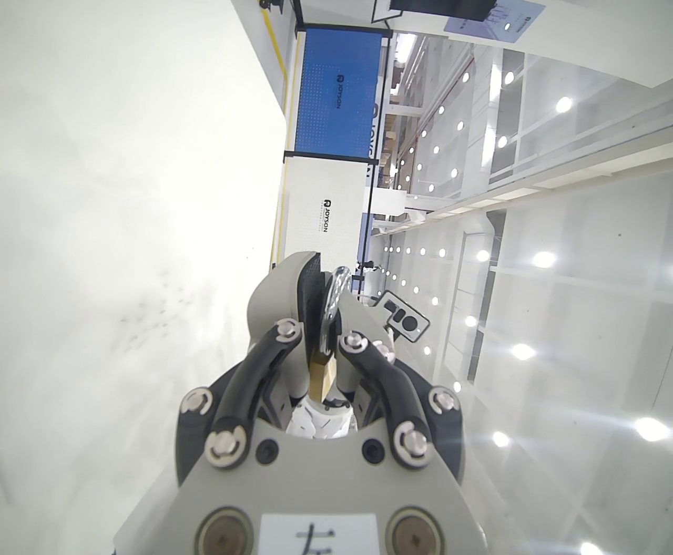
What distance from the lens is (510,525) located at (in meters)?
6.08

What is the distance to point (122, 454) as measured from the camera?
228 mm

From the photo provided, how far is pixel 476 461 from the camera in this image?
24.565 ft

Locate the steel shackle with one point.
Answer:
[336, 290]

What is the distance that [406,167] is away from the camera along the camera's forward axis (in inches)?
393.58

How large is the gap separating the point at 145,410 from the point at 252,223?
1.133 ft

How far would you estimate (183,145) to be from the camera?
0.25 metres

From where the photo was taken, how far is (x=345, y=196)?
303.6cm

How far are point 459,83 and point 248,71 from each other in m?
11.02

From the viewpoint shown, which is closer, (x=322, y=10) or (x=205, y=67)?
(x=205, y=67)

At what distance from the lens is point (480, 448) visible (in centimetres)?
739.6

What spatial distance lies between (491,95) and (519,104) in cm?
91.5

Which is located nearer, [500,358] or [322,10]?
[322,10]

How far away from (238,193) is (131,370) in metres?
0.29

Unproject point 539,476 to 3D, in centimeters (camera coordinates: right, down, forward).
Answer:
(525.2, 495.1, 567.9)

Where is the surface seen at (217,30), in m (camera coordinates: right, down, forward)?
(-0.123, -0.276, 0.261)

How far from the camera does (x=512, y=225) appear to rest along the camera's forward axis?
23.548 feet

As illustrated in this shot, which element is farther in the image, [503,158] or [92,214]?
[503,158]
